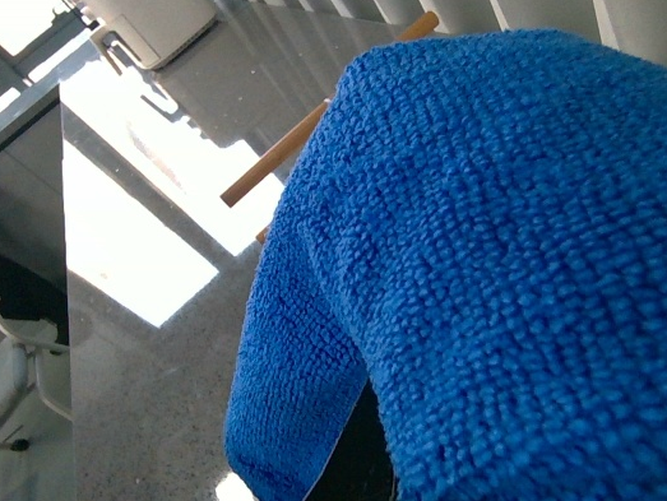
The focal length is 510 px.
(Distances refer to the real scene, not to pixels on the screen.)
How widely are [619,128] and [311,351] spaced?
70 millimetres

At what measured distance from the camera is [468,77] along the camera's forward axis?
0.246 feet

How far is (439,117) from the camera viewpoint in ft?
0.236

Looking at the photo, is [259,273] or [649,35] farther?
[649,35]

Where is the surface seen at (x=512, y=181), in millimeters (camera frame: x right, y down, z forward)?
(23, -9, 63)

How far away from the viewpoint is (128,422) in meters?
0.507

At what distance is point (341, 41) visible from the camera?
2.752ft

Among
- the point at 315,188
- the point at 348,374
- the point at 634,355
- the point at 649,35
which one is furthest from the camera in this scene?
the point at 649,35

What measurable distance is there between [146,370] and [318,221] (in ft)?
1.709

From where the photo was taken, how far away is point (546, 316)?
57 mm

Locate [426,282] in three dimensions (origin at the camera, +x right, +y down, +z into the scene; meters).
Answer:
(0.012, 0.004, 0.064)

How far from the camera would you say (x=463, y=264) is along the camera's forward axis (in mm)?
62

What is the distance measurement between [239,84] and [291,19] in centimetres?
19.9

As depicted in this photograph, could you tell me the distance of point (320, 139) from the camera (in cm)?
8.6

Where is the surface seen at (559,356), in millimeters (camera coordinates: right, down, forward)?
(25, 12, 55)

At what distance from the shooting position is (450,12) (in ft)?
2.080

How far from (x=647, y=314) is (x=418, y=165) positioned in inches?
1.33

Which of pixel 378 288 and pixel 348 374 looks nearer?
pixel 378 288

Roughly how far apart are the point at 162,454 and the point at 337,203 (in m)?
0.443

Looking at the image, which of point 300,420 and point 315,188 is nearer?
point 315,188

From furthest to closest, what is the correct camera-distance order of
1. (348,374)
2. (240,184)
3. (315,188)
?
1. (240,184)
2. (348,374)
3. (315,188)

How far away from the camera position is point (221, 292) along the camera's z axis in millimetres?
564
